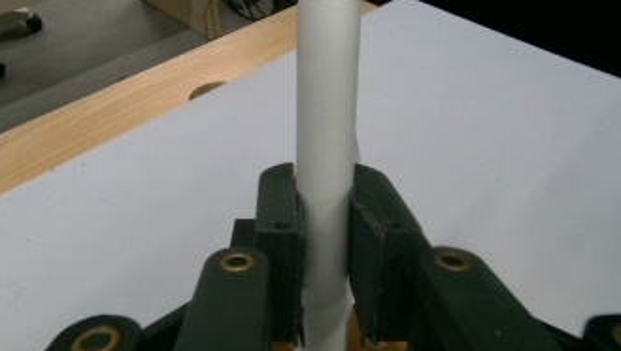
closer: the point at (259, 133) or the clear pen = no clear pen visible
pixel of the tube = (331, 138)
